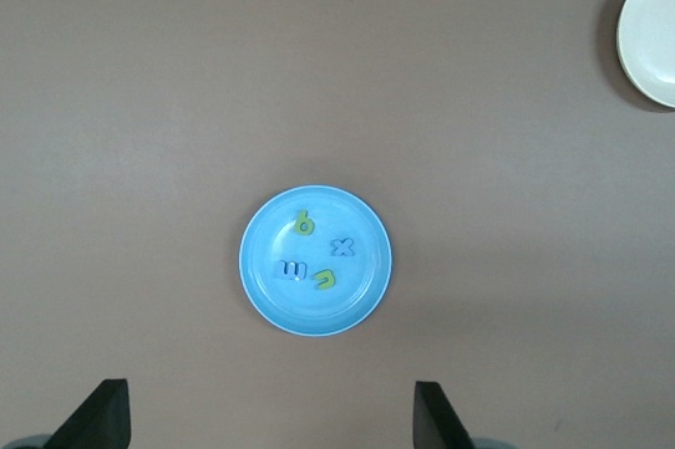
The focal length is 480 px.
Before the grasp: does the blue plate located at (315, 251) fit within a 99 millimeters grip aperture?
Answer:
no
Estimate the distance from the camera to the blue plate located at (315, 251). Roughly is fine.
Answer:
~651 millimeters
